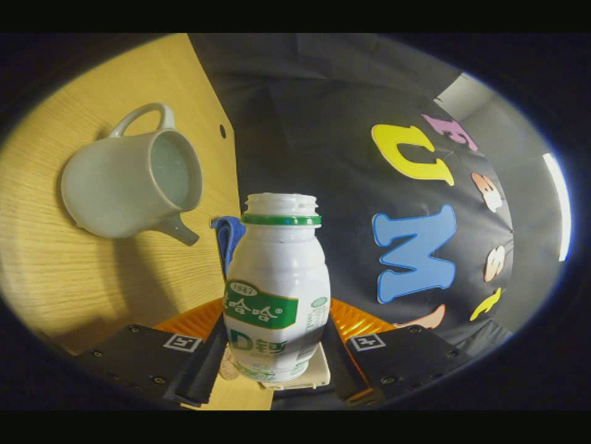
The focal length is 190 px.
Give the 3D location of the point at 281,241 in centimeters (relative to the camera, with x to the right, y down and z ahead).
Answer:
(-0.7, 1.0, 8.6)

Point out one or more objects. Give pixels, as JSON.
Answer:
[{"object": "teapot", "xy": [132, 182]}, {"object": "water bottle", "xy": [276, 290]}, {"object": "blue cloth", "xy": [228, 238]}, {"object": "wooden table", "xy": [52, 271]}]

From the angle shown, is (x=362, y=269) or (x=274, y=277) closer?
(x=274, y=277)

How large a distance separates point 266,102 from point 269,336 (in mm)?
691

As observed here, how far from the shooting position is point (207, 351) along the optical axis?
2.37 inches

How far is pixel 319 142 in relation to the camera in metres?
0.572

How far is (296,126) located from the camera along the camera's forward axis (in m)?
0.557

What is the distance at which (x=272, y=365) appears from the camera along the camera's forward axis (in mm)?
81

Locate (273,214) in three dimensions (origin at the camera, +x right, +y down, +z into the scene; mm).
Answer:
(-10, -4, 88)

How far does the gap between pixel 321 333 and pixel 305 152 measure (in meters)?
0.582

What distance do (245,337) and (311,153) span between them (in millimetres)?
596

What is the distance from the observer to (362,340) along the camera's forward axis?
0.069 meters

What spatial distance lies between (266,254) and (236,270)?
1.9cm

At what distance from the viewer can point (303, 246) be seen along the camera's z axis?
0.090 m

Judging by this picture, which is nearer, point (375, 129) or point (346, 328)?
point (346, 328)

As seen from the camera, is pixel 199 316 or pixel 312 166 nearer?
pixel 199 316

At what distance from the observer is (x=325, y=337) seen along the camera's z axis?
99 mm

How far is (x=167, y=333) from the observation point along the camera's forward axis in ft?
0.188
